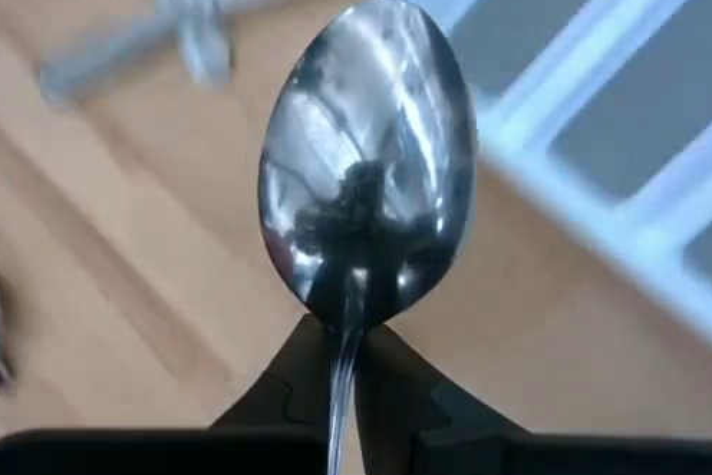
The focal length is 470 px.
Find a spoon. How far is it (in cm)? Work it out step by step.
Location: (368, 161)
Opposite edges: (269, 251), (457, 251)
Apparent size = 457 - 269 = 188 px
Physical size ≈ 3.3 cm
Distance = focal length × physical size / apparent size = 470 × 3.3 / 188 = 8.2 cm
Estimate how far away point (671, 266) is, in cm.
16.4
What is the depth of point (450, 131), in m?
0.077
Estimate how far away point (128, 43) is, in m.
0.234
